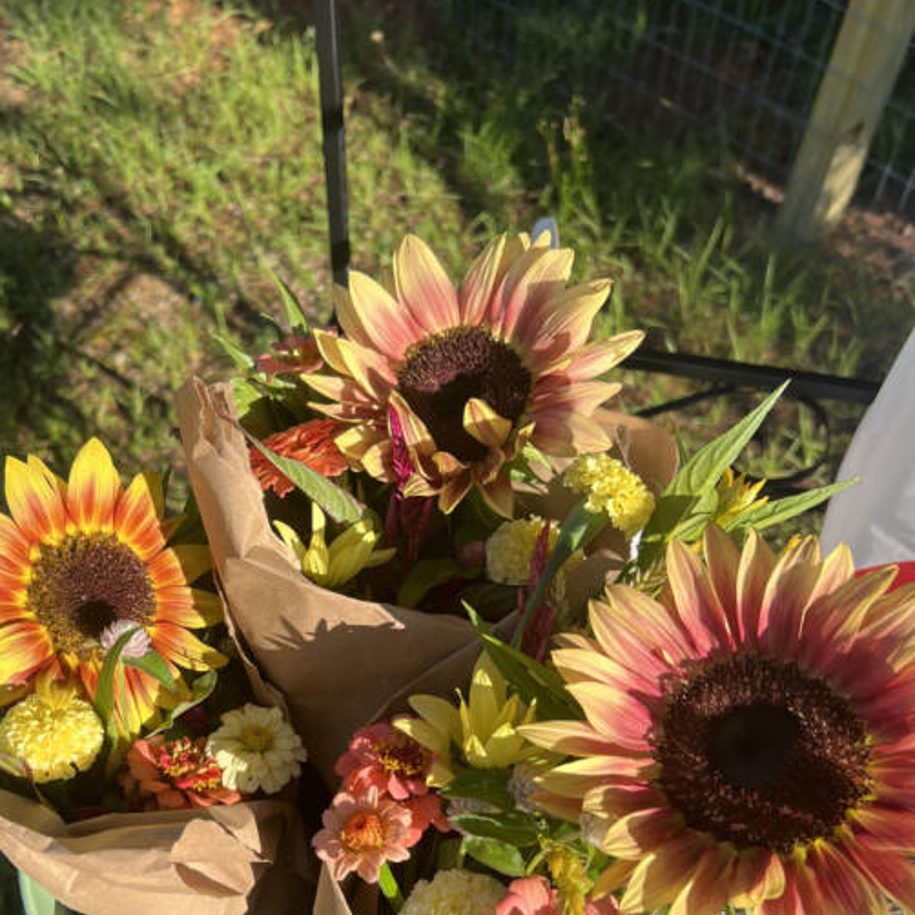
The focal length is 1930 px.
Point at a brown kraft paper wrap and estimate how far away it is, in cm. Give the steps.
Position in the image: (334, 626)
Edge pixels: (221, 586), (593, 589)
Span in pixels = √((593 − 221)² + (589 − 586)²) = 372 px
True span ≈ 15.7 cm
Distance = focal length × true span ÷ span in pixels = 1930 × 15.7 ÷ 372 = 81.5 cm
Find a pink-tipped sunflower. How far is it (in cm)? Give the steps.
Position in the image: (465, 369)
Edge pixels: (319, 409), (637, 332)
Span in pixels = √((637 − 319)² + (409 − 332)²) = 327 px
True span ≈ 14.2 cm
Distance = focal length × true span ÷ span in pixels = 1930 × 14.2 ÷ 327 = 83.8 cm
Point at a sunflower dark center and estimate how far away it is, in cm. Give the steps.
Position in the image: (760, 753)
Edge pixels: (662, 715), (866, 793)
Span in pixels = √((866 − 662)² + (793 − 715)²) = 218 px
True span ≈ 8.3 cm
Distance = focal length × true span ÷ span in pixels = 1930 × 8.3 ÷ 218 = 73.5 cm
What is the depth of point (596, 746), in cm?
72.8
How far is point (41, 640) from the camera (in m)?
0.835
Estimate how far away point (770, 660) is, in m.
0.749
